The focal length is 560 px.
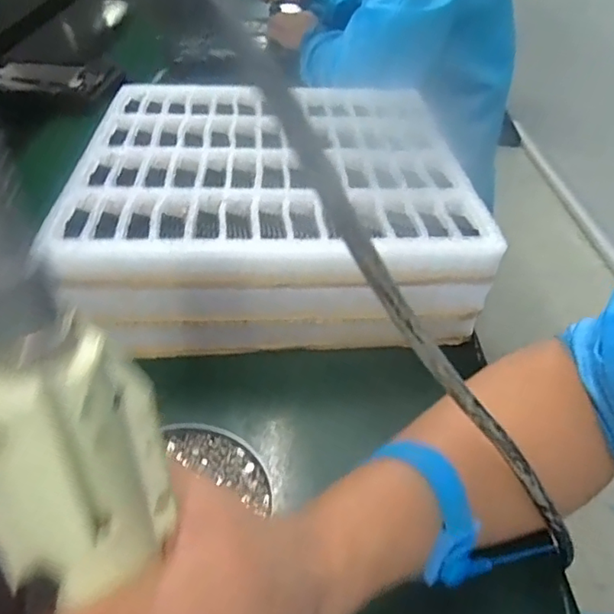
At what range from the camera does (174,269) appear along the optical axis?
401 mm

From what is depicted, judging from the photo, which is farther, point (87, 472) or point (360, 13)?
point (360, 13)

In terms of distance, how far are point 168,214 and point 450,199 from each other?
0.231 metres

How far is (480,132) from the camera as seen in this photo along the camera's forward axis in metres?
0.922

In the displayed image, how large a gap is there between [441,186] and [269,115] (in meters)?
0.206

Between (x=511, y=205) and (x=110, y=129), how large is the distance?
5.277 feet

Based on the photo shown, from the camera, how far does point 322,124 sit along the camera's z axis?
1.889 ft

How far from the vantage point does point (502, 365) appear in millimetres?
359

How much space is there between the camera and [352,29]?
2.558 feet

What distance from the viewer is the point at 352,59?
32.30 inches

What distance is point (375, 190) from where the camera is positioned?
18.56 inches

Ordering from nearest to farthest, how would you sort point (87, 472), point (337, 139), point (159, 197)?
1. point (87, 472)
2. point (159, 197)
3. point (337, 139)

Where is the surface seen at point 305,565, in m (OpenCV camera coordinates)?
(0.000, 0.088, 0.192)

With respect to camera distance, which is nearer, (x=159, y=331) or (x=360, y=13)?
(x=159, y=331)

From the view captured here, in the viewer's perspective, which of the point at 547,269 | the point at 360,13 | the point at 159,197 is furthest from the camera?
the point at 547,269

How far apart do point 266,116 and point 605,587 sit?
95.9 centimetres

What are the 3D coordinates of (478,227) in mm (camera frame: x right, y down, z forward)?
(131, -60, 429)

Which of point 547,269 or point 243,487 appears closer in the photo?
point 243,487

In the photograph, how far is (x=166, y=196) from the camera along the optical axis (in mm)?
455

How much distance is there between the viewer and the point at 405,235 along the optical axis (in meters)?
0.424

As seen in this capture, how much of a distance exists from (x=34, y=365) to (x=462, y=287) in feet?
1.167

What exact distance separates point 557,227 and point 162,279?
5.659 feet

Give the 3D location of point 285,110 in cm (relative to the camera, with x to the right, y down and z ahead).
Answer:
(-2.2, -20.5, 58.5)
